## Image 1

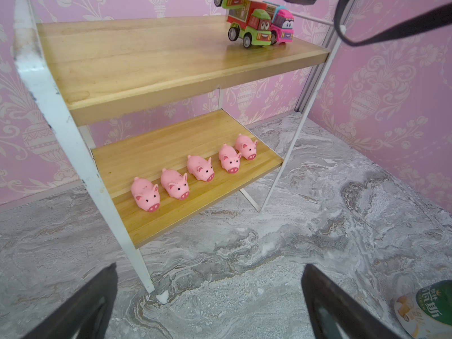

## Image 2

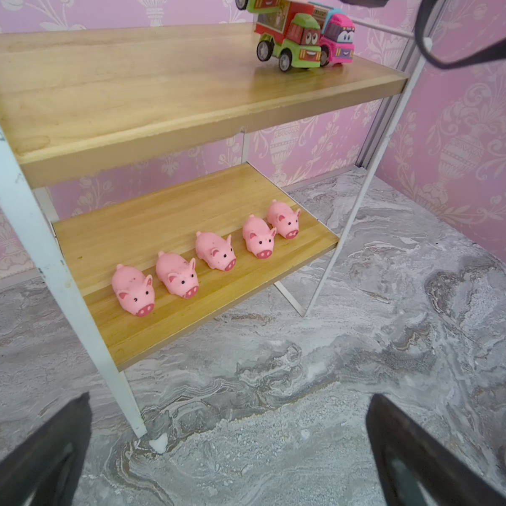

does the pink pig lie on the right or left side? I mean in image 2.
Left.
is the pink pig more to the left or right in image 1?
Left.
